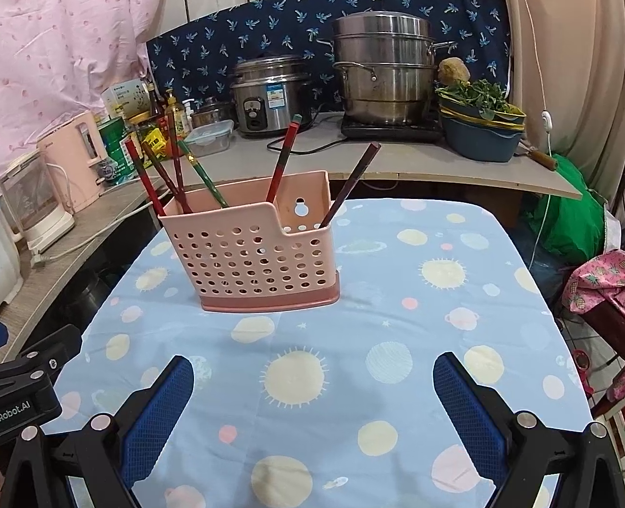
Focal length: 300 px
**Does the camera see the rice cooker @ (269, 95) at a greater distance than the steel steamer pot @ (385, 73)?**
Yep

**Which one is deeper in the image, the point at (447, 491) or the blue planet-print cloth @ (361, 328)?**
The blue planet-print cloth @ (361, 328)

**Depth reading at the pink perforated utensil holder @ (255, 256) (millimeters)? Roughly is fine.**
About 315 mm

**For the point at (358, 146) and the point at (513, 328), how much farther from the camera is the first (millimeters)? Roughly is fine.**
About 455 mm

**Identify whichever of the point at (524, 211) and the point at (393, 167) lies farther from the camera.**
The point at (524, 211)

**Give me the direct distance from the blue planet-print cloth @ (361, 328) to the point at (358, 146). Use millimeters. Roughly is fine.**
About 561 mm

